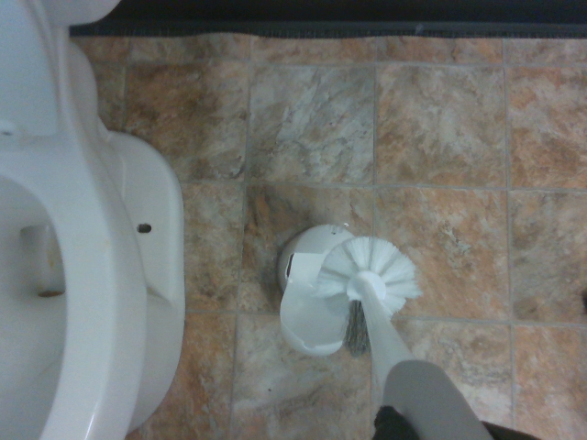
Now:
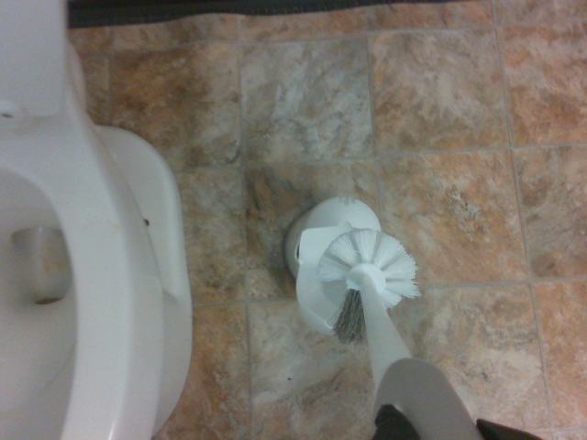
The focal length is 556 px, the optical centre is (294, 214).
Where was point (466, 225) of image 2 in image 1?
[454, 260]
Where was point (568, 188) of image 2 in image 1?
[559, 235]
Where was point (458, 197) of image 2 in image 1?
[449, 233]
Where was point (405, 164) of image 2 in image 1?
[402, 195]
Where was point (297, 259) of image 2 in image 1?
[287, 278]
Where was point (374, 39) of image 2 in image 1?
[382, 70]
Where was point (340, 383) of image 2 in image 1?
[317, 400]
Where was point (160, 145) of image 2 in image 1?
[169, 155]
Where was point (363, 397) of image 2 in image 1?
[337, 416]
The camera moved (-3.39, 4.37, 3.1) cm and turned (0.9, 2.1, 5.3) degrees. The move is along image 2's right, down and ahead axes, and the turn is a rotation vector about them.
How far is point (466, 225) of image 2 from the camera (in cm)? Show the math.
Match in image 1: (454, 260)
Lens distortion: small
With the camera's turn undone = (454, 260) rotated by (-0.9, -2.1, -5.3) degrees = (436, 254)
Disparity in x = 436 - 466 = -30 px
Pixels from centre = 436 - 294 = 142 px
Depth = (focal length · move right - pixels from centre · move ahead) / disparity = (556 · (-3.39) - 142 · 3.1) / (-30) = (-1884.84 - 440.2) / (-30) = -2325.04 / (-30) = 77.5 cm
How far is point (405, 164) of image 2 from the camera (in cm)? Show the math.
Match in image 1: (402, 195)
Lens distortion: small
With the camera's turn undone = (402, 195) rotated by (-0.9, -2.1, -5.3) degrees = (379, 195)
Disparity in y = 195 - 164 = 31 px
Pixels from centre = 195 - 214 = -19 px
Depth = (focal length · move down - pixels from centre · move ahead) / disparity = (556 · 4.37 - (-19) · 3.1) / 31 = (2429.72 - (-58.9)) / 31 = 2488.62 / 31 = 80.3 cm
